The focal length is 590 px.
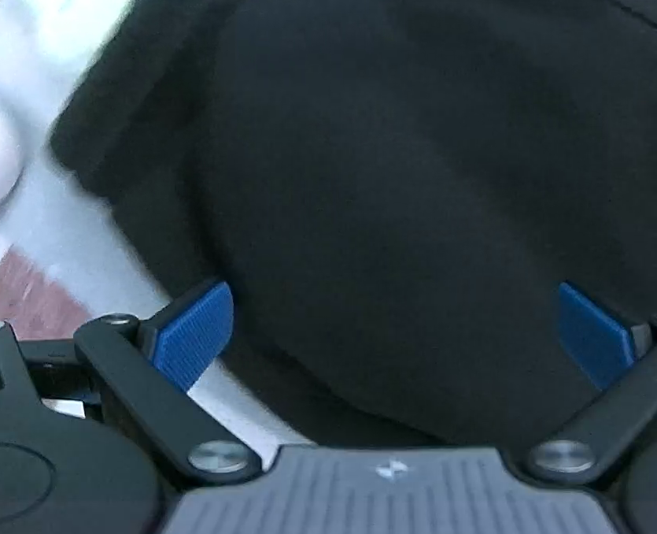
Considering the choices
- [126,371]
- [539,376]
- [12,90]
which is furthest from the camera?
[12,90]

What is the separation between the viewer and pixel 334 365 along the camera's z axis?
22.3 cm

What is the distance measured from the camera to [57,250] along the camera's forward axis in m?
0.295

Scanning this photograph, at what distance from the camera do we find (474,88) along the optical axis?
22.7 cm

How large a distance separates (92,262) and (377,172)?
0.162 meters

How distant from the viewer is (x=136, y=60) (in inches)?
8.94

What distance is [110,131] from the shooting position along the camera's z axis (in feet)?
0.763

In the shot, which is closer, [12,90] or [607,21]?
[607,21]

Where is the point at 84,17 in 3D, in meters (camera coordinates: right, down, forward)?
(-0.137, -0.130, 0.282)

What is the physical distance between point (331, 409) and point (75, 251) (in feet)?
0.528

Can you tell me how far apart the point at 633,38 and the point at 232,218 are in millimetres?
194

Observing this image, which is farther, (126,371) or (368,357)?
(368,357)

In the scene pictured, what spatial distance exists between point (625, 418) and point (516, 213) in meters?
0.160

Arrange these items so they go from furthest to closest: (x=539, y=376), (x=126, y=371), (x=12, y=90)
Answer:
(x=12, y=90)
(x=539, y=376)
(x=126, y=371)

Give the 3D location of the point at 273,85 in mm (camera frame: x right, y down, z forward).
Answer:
(-23, -71, 227)

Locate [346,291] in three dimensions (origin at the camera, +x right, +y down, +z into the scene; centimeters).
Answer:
(0.7, 0.9, 22.2)

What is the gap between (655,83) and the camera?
0.223 meters

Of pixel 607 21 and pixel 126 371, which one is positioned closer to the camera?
pixel 126 371

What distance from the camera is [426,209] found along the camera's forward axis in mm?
222

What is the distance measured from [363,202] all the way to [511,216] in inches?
2.26

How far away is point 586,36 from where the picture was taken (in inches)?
8.96

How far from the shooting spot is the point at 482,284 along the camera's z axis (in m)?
0.218

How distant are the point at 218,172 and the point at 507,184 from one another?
0.374ft
